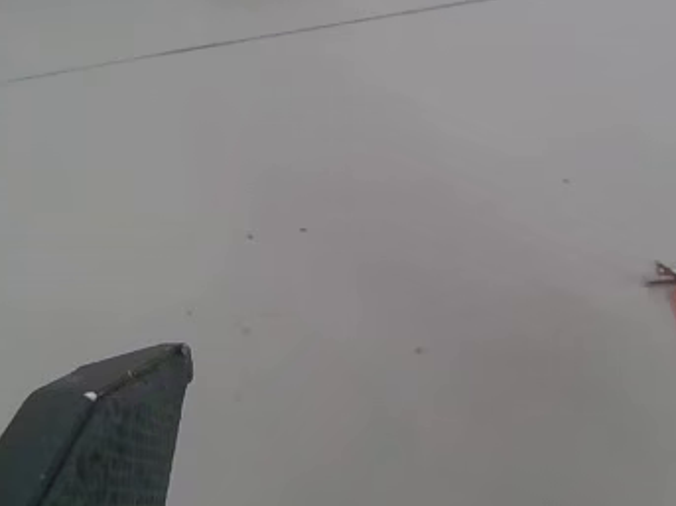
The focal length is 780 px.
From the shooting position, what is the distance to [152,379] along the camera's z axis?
88 millimetres

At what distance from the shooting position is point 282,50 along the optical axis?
29.2 centimetres

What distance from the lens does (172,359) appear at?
99 mm

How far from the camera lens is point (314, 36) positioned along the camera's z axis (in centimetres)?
29.6

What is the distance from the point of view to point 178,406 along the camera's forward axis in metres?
0.10

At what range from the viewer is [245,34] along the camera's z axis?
0.30 metres

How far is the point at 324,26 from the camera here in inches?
11.86
